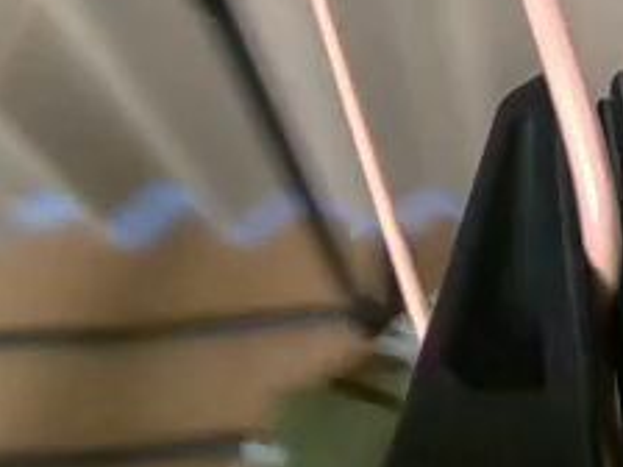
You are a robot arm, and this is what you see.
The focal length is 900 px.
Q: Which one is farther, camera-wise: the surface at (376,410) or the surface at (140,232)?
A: The surface at (140,232).
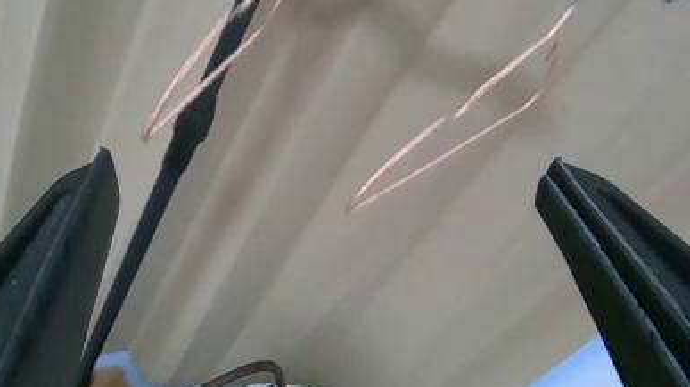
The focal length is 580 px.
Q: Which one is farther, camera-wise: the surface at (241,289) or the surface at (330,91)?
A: The surface at (241,289).
